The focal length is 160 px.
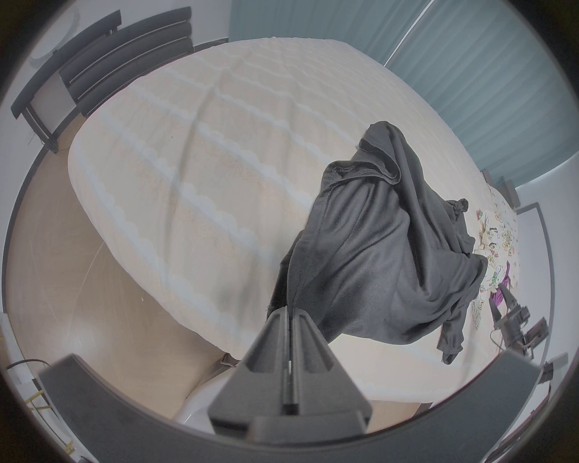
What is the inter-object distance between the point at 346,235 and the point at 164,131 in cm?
26.9

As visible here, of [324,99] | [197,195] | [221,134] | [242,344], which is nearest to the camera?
[242,344]

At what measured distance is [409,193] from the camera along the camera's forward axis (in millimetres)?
193

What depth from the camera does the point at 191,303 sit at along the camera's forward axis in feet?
0.412

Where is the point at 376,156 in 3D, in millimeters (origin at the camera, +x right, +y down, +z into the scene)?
(133, -113, 203)

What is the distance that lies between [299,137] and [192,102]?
177 mm

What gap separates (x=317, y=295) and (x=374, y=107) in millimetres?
441

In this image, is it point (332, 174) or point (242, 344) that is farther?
point (332, 174)

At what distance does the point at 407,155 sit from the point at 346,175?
0.525 feet

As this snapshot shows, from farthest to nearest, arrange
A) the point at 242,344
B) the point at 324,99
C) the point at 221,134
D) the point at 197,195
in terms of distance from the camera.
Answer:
the point at 324,99
the point at 221,134
the point at 197,195
the point at 242,344

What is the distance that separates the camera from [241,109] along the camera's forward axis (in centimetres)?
19.0

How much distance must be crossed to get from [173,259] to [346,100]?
0.414 meters

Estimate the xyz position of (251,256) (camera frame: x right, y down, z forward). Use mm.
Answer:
(-35, 25, 147)

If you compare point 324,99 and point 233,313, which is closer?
point 233,313

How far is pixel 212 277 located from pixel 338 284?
0.408 feet

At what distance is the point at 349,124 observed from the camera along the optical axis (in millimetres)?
239

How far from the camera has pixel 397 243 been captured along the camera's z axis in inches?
6.97

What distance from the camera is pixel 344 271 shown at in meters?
0.157

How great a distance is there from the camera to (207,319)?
126 mm

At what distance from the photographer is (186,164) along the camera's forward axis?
0.151 meters

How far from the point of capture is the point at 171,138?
153 millimetres

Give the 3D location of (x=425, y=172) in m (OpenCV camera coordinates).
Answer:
(0.315, -0.135, 0.276)

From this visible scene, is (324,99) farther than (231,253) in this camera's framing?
Yes
